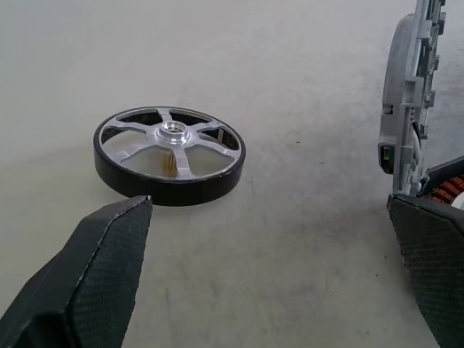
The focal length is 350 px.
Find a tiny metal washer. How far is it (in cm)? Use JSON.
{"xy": [172, 130], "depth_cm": 18.8}
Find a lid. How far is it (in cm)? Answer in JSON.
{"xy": [409, 96], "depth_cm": 10.6}
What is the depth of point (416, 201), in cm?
9.0
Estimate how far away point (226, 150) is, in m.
0.186
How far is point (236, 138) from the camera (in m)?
0.200
